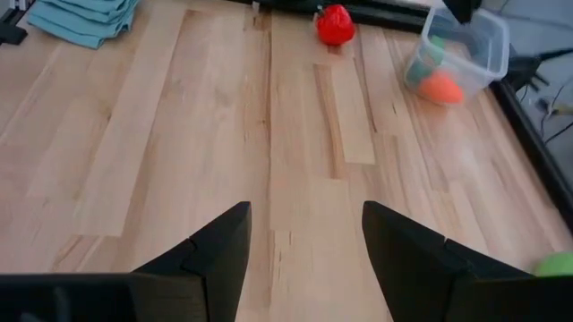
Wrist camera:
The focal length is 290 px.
3D dist the surface at (488, 189) to the surface at (538, 45): 296.7 centimetres
the surface at (392, 93) observed depth: 44.6 centimetres
camera-nearest of the surface at (538, 45) and the surface at (345, 266): the surface at (345, 266)
